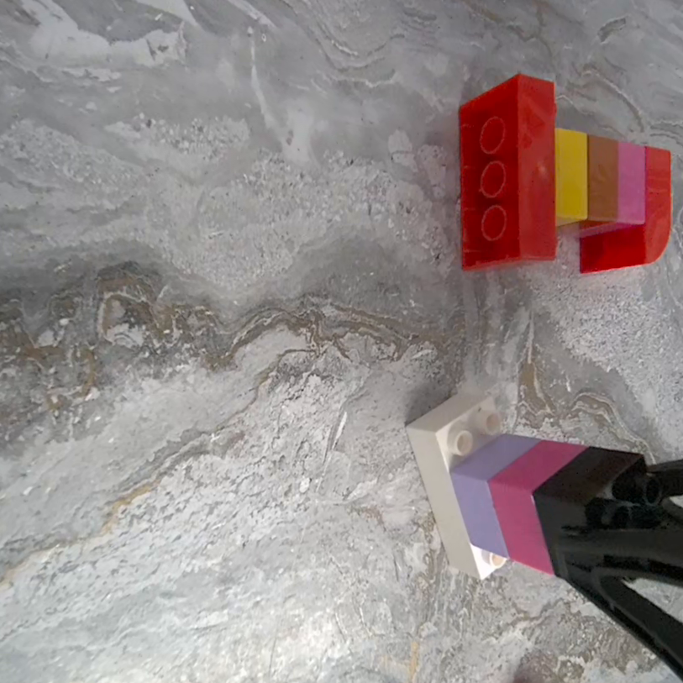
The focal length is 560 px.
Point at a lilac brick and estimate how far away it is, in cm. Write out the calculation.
Location: (483, 464)
Edges: (471, 543), (500, 435)
Size in the image = sqrt((500 - 471)**2 + (543 - 435)**2) = 112 px
Physical size ~ 4.2 cm
Depth = focal length * physical size / size in the image = 560 * 4.2 / 112 = 21.0 cm
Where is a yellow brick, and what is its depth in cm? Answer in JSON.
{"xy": [567, 139], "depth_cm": 21.9}
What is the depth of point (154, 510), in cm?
18.5
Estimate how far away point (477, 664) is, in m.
0.257
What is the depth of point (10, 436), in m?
0.164
